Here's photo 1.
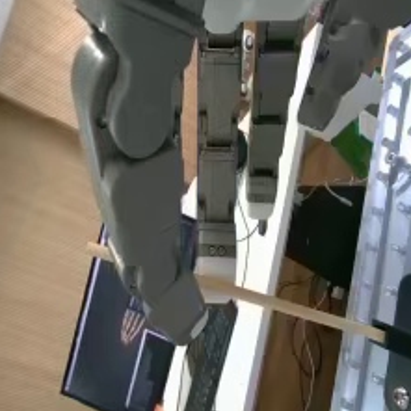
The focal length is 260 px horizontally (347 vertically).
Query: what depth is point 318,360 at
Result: about 1.26m
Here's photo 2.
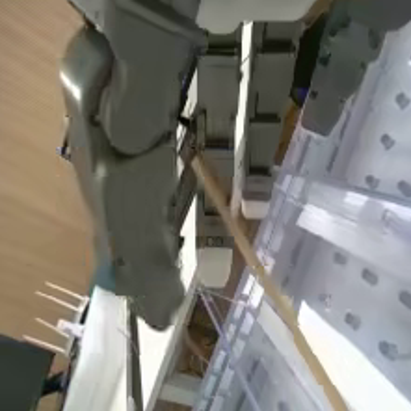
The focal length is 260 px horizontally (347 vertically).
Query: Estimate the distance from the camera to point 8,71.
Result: about 2.10m
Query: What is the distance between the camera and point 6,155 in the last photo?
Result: about 2.19m
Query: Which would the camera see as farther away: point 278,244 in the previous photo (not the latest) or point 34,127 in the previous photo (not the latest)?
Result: point 34,127 in the previous photo (not the latest)
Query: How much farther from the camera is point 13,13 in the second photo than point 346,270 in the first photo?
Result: 1.40m
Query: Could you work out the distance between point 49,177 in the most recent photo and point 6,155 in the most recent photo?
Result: about 0.35m
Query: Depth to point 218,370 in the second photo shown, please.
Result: about 0.27m
